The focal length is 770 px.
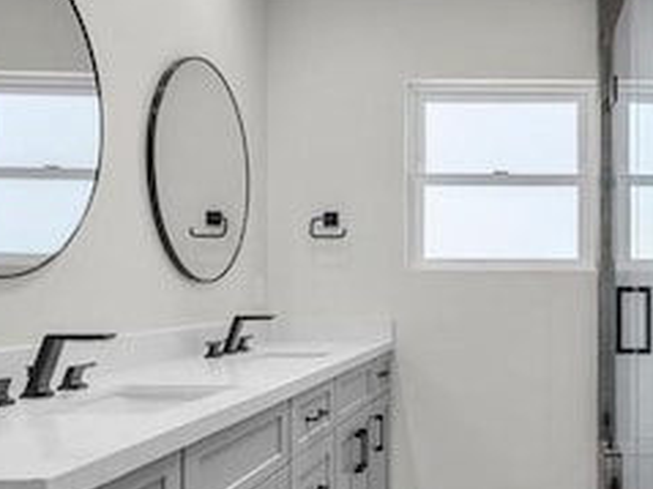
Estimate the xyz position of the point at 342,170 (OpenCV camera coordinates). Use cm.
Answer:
(11, -33, 367)

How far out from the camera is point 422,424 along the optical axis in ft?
11.5

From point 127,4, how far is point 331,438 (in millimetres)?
1479

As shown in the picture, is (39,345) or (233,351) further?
(233,351)

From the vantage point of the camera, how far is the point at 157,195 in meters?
2.75

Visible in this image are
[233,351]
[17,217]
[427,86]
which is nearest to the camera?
[17,217]

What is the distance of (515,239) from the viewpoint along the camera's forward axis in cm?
352

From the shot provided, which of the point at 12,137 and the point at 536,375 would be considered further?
the point at 536,375

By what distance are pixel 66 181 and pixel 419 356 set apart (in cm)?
179

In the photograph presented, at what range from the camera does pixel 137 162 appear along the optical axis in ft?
8.82

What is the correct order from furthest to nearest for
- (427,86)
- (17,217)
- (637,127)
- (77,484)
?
(427,86)
(637,127)
(17,217)
(77,484)

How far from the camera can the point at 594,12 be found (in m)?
3.40

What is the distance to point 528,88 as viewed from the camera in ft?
11.5

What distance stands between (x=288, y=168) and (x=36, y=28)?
1.65 metres

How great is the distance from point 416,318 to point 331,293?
40 cm

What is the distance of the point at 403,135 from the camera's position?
3606 mm

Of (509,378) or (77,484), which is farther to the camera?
(509,378)

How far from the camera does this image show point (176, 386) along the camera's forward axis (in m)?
2.18

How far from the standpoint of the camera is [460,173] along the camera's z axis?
3604mm

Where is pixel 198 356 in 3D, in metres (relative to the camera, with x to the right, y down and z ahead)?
(-0.42, 0.41, 2.94)

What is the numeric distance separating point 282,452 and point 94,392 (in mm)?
491

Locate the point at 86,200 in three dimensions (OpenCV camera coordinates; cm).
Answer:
(-61, -11, 233)

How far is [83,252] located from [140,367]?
17.0 inches
